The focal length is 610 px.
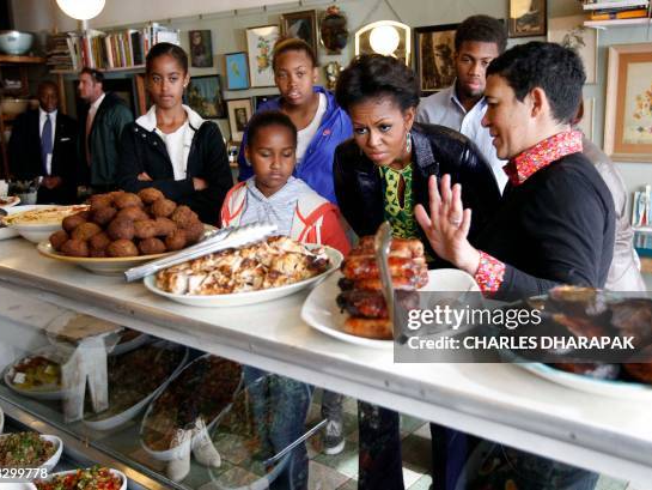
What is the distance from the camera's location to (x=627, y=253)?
7.74ft

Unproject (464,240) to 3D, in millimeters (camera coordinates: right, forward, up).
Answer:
(291, 1268, 10)

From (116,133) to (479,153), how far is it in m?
4.09

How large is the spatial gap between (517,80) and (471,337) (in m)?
0.77

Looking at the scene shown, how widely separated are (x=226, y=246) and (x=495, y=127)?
0.76 metres

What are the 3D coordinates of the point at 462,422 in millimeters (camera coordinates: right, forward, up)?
(213, 946, -277)

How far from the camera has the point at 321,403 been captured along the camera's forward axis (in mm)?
1375

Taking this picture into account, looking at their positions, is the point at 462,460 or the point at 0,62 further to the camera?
the point at 0,62

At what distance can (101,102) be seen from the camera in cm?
571

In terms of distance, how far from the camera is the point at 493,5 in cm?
435

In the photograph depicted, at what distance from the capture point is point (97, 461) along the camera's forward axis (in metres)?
2.01

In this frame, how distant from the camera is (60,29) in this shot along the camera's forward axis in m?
7.65

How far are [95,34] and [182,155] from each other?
4.42 metres

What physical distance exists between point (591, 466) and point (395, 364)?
32 cm

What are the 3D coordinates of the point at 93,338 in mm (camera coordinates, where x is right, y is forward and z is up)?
(-786, 2051, -316)

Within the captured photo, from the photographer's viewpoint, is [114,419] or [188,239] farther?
[114,419]

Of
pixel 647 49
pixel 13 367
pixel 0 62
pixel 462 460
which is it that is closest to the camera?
pixel 462 460

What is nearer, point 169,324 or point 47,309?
point 169,324

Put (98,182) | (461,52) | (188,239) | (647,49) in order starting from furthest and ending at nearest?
(98,182), (647,49), (461,52), (188,239)

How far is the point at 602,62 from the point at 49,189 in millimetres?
5571

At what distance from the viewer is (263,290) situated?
51.1 inches

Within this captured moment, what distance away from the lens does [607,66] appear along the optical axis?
4.11 metres

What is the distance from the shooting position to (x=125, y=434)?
79.5 inches
